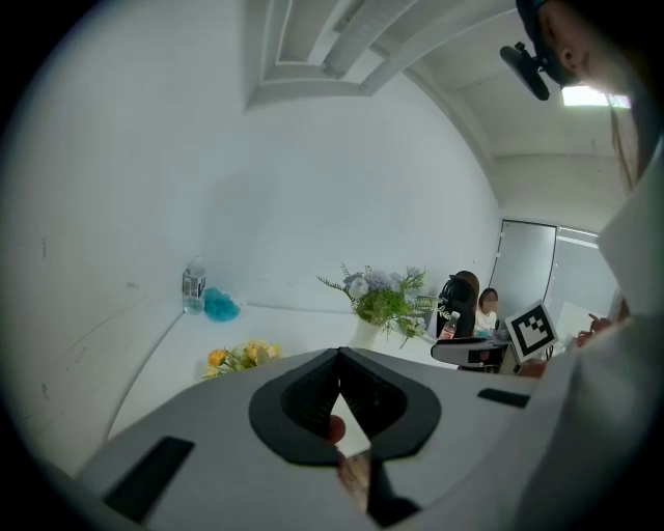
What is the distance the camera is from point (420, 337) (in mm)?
720

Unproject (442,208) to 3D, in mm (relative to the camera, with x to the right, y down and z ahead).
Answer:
(776, -410, 971)

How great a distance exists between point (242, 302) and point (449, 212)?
145.6 cm

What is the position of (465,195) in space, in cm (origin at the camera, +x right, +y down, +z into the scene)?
(114.5, -61.8, 107.7)

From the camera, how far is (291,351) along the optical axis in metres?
0.432

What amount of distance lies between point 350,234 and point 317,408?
706 millimetres

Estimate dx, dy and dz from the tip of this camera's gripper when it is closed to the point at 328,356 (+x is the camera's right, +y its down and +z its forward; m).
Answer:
(-0.013, 0.005, -0.018)

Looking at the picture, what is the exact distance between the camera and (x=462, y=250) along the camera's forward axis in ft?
3.969

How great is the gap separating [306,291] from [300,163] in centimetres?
56.7

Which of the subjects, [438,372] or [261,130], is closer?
[438,372]

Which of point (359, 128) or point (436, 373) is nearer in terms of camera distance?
point (436, 373)

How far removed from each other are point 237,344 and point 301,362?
431 mm

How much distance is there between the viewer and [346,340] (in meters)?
0.570

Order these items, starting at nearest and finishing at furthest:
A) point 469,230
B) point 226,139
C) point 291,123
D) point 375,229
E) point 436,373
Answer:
point 436,373, point 226,139, point 291,123, point 375,229, point 469,230

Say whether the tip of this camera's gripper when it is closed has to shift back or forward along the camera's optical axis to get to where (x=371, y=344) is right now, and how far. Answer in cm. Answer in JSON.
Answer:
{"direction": "forward", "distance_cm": 21.0}

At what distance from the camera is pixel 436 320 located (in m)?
1.262

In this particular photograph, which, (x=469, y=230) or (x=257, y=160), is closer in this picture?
(x=257, y=160)

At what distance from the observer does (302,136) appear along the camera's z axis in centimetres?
54.4

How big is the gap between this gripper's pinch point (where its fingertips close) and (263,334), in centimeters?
47.0

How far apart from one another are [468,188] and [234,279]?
1.866m

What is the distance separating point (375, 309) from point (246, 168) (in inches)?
25.88

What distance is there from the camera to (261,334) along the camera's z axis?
0.466 m

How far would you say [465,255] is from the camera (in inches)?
49.61

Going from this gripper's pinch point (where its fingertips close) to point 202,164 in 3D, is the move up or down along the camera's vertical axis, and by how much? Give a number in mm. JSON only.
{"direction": "up", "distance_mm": 364}

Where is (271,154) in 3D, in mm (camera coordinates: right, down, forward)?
(-256, -445, 521)

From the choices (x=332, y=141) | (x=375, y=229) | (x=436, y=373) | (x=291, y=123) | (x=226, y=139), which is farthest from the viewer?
(x=375, y=229)

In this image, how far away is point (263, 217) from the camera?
0.572 metres
